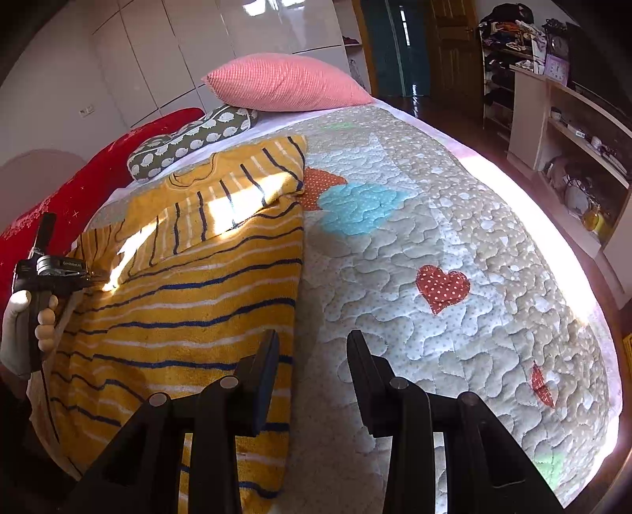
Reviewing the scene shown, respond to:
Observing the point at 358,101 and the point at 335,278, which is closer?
the point at 335,278

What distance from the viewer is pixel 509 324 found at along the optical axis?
129mm

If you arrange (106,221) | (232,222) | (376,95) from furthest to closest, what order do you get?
1. (376,95)
2. (106,221)
3. (232,222)

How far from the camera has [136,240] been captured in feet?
1.060

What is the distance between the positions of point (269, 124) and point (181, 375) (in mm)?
628

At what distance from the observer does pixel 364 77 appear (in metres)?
1.909

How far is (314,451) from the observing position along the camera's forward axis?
0.114 m

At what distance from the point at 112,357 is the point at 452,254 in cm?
34.0

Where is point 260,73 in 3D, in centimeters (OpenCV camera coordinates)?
(-11.0, -42.7, 38.3)

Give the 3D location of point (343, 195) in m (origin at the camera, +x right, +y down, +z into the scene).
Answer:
(0.035, -0.086, 0.260)

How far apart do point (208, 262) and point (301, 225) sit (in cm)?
10.0

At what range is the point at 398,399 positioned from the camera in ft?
0.206

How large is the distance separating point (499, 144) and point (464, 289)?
6.561 ft

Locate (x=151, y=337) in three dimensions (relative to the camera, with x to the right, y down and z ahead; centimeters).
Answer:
(-15.1, 6.1, 18.6)

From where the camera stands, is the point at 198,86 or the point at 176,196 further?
the point at 198,86

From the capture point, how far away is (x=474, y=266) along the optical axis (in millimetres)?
166

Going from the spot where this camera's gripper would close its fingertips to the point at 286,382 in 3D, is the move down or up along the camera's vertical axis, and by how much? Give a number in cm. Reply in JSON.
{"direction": "down", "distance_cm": 3.0}

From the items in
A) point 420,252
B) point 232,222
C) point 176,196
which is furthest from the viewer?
point 176,196

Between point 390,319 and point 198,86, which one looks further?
point 198,86

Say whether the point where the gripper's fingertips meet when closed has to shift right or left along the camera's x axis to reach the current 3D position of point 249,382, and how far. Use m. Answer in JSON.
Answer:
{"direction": "left", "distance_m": 0.021}

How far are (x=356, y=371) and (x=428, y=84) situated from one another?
11.315ft

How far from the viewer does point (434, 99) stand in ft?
6.893

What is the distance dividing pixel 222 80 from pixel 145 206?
30.1cm

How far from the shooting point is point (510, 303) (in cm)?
13.8

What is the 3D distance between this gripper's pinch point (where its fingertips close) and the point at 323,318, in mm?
45

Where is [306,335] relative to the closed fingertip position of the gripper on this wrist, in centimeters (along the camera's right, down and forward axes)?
(-0.5, 0.9, 3.9)

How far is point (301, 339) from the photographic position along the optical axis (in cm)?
16.7
